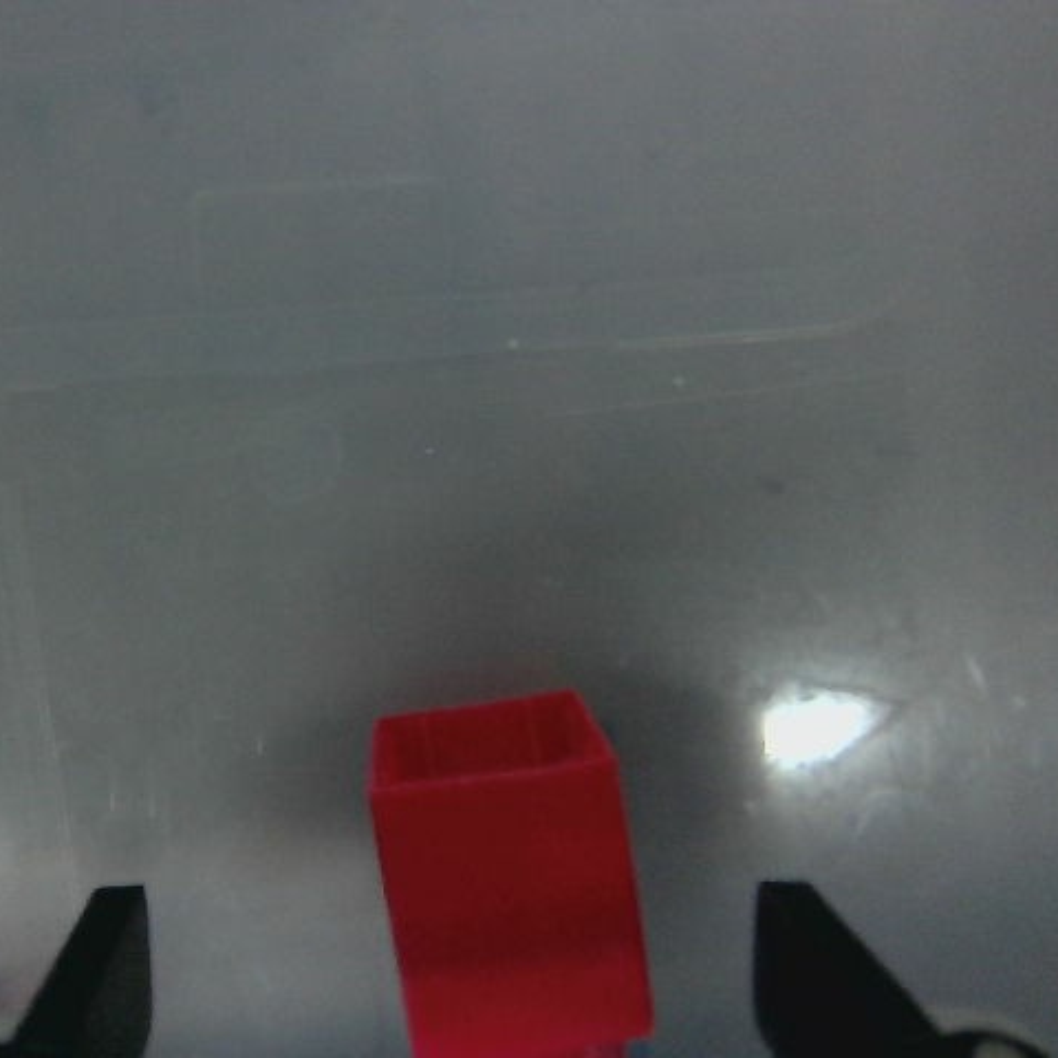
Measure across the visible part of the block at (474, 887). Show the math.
Physical size ~ 3.0 cm
Opposite edges: (386, 901), (634, 864)
Size in the image = sqrt((634 - 386)**2 + (901 - 864)**2) = 251 px
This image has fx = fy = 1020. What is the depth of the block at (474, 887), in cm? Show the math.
Distance from the camera = focal length * physical size / size in the image = 1020 * 3.0 / 251 = 12.2 cm
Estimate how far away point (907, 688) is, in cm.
16.0
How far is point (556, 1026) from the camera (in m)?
0.125
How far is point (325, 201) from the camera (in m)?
0.153
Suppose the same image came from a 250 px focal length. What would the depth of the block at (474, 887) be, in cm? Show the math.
Distance from the camera = focal length * physical size / size in the image = 250 * 3.0 / 251 = 3.0 cm
